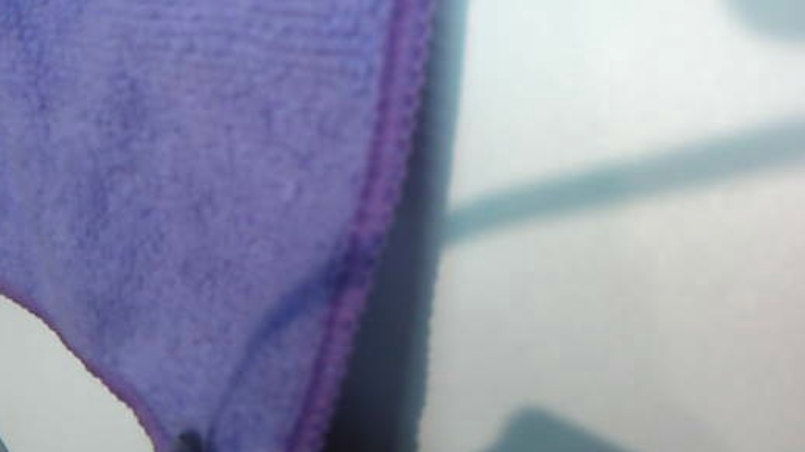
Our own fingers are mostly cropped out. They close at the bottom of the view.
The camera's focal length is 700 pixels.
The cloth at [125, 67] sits 11.8 cm from the camera.
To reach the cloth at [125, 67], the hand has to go left.
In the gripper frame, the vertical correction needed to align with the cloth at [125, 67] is 3.3 cm up.
